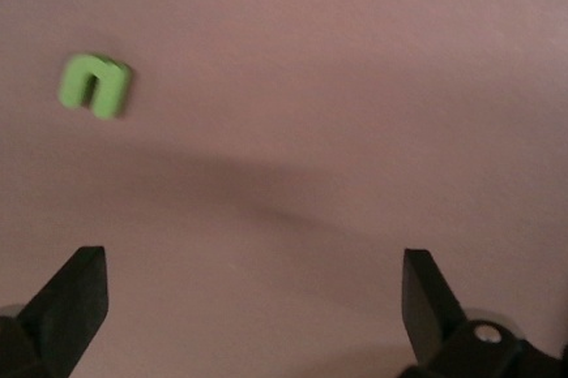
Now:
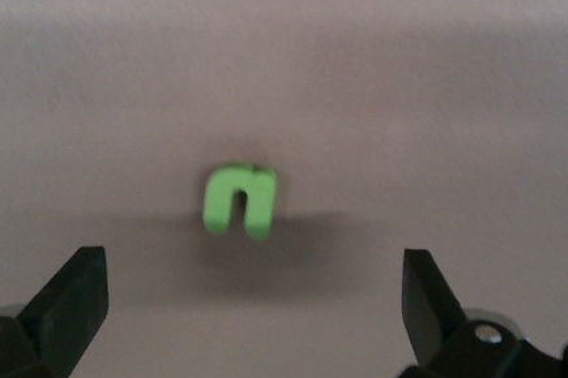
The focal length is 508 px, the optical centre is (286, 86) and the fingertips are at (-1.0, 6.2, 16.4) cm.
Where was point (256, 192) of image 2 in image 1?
[107, 79]
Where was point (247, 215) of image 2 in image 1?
[96, 96]
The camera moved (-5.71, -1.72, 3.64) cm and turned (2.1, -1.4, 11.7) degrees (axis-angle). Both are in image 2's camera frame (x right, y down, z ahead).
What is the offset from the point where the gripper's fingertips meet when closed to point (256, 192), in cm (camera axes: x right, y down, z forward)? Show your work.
Same point in image 1: (107, 79)
Lens distortion: small
With the camera's turn undone = (107, 79) rotated by (-2.1, 1.4, -11.7) degrees = (125, 132)
Shift in x = 125 - 256 = -131 px
Pixels from centre = 125 - 286 = -161 px
Depth = (focal length · move right - pixels from centre · move ahead) / shift = (508 · (-5.71) - (-161) · 3.64) / (-131) = (-2900.68 - (-586.04)) / (-131) = -2314.64 / (-131) = 17.7 cm
Right of the camera = (x - centre x) · depth / focal length = (256 - 286) · 17.7 / 508 = -1.0 cm
Down from the camera = (y - centre y) · depth / focal length = (192 - 86) · 17.7 / 508 = 3.7 cm
From the fingertips = (right, down, depth) - fingertips = (-1.0, 3.7, 17.7) - (-1.0, 6.2, 16.4) = (0.0, -2.5, 1.3) cm
Would the fingertips close on that exact spot? no
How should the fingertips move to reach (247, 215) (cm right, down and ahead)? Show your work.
Same point in image 1: (96, 96)
Lens distortion: small
With the camera's turn undone = (96, 96) rotated by (-2.1, 1.4, -11.7) degrees = (117, 151)
Shift in x = 117 - 247 = -130 px
Pixels from centre = 117 - 286 = -169 px
Depth = (focal length · move right - pixels from centre · move ahead) / shift = (508 · (-5.71) - (-169) · 3.64) / (-130) = (-2900.68 - (-615.16)) / (-130) = -2285.52 / (-130) = 17.6 cm
Right of the camera = (x - centre x) · depth / focal length = (247 - 286) · 17.6 / 508 = -1.4 cm
Down from the camera = (y - centre y) · depth / focal length = (215 - 86) · 17.6 / 508 = 4.5 cm
From the fingertips = (right, down, depth) - fingertips = (-1.4, 4.5, 17.6) - (-1.0, 6.2, 16.4) = (-0.4, -1.7, 1.2) cm
Would the fingertips close on that exact spot? maybe
